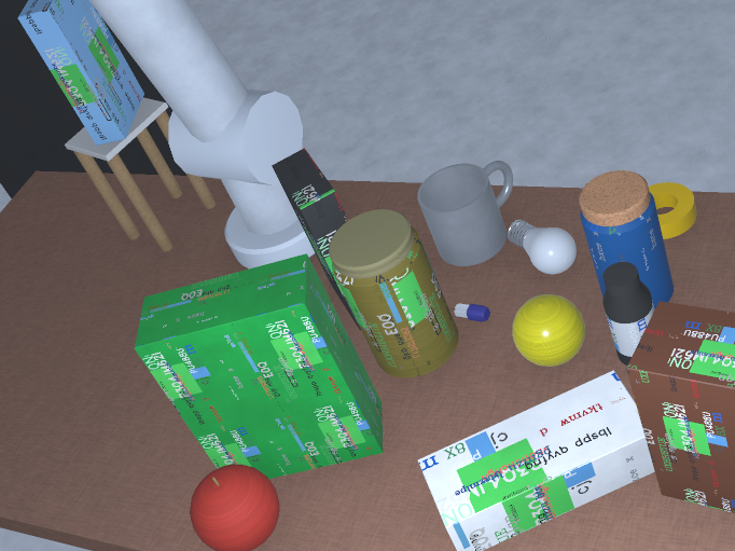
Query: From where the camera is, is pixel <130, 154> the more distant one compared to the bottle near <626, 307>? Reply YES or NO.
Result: YES
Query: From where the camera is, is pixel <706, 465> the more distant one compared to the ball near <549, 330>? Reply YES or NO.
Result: NO
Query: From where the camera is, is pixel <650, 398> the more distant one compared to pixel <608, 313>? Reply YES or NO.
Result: NO
